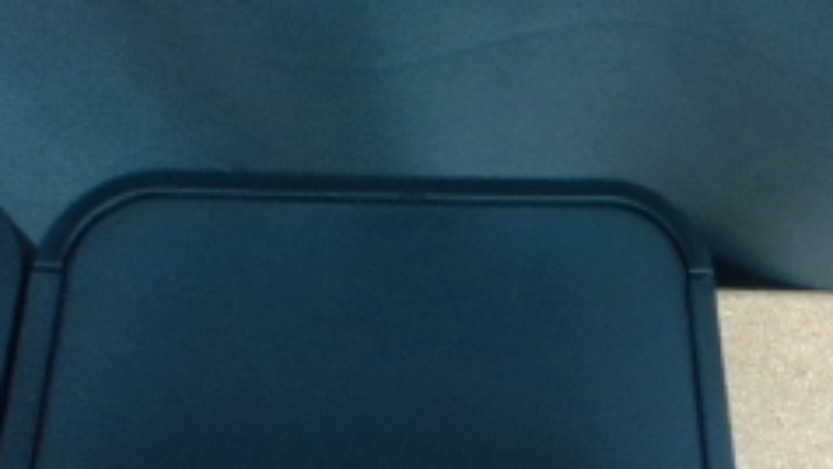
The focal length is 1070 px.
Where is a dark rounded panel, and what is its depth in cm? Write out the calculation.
Location: (379, 414)
Opposite edges: (8, 399), (726, 399)
Size in pixels = 726 - 8 = 718 px
Physical size ≈ 12.0 cm
Depth = focal length * physical size / size in pixels = 1070 * 12.0 / 718 = 17.9 cm
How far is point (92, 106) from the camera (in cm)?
40.1
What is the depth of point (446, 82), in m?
0.365
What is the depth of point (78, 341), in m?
0.180
